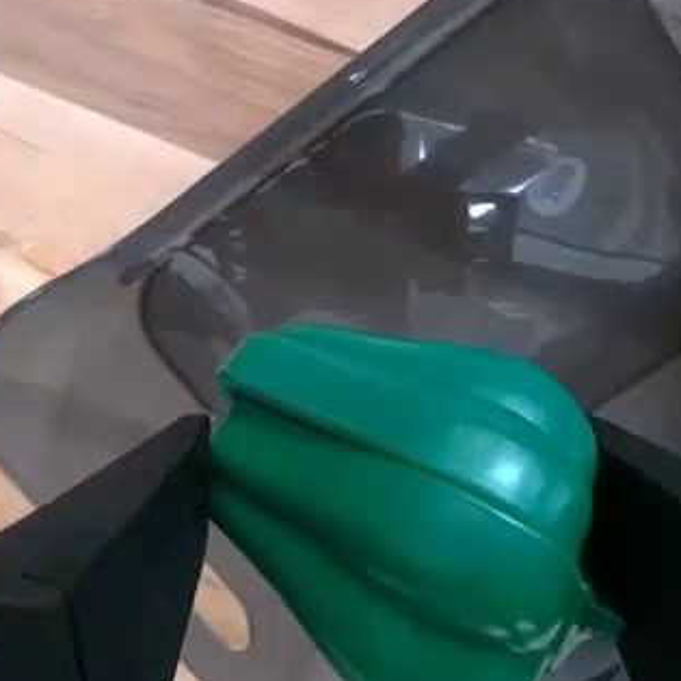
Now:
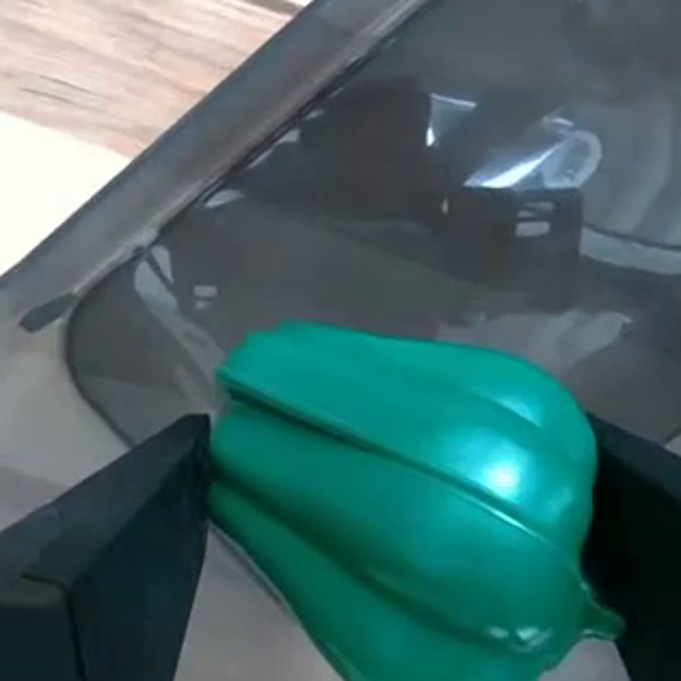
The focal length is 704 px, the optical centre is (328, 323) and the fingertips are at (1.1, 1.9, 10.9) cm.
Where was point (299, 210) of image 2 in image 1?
[327, 205]
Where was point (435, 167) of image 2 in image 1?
[437, 176]
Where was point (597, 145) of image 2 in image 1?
[583, 171]
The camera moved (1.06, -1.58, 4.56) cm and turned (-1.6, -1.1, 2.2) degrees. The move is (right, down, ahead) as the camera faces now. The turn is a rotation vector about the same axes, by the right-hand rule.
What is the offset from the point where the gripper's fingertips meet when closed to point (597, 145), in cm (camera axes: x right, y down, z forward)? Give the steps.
Match in image 1: (583, 171)
Lens distortion: small
Without the rotation = (583, 171) rotated by (1.6, 1.1, -2.2) degrees = (594, 139)
Disparity in y = 139 − 145 = -6 px, too small to triangulate
Estimated depth ≈ 15.9 cm
Right of the camera = (x − centre x) × depth ÷ focal length = (597 − 328) × 15.9 ÷ 704 = 6.1 cm
Down from the camera = (y − centre y) × depth ÷ focal length = (145 − 323) × 15.9 ÷ 704 = -4.0 cm
Offset = (right, down, depth) − fingertips = (6.1, -4.0, 15.9) − (1.1, 1.9, 10.9) = (5.0, -5.9, 5.0) cm
Between the fingers? no
